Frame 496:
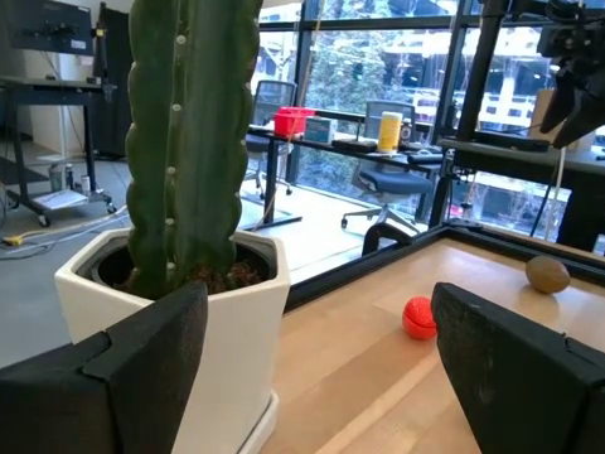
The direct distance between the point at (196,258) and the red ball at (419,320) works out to 27.9 cm.
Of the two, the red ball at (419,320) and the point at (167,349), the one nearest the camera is the point at (167,349).
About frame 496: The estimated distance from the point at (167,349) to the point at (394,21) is 399.4 cm.
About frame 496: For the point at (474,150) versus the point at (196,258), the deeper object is the point at (474,150).
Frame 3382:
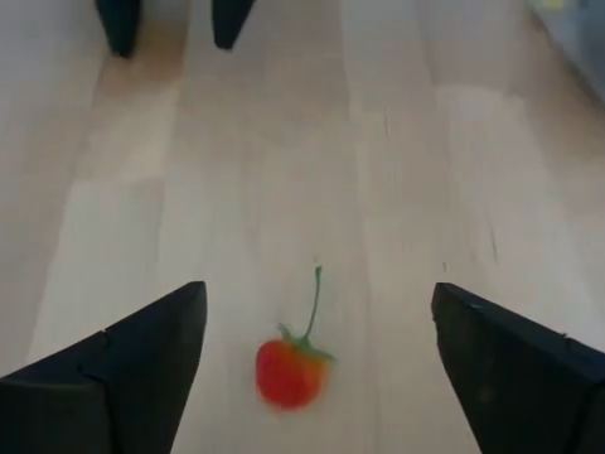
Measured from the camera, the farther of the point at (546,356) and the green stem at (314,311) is the green stem at (314,311).
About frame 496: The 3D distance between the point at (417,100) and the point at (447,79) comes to 28.1 cm.
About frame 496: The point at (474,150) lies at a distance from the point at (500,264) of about 43.5 cm.
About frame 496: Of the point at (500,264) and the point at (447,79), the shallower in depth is the point at (500,264).
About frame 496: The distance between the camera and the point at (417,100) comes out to 358.0 cm.
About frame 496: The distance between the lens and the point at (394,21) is 355.4 cm.
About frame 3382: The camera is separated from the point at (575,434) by 6.2 cm.
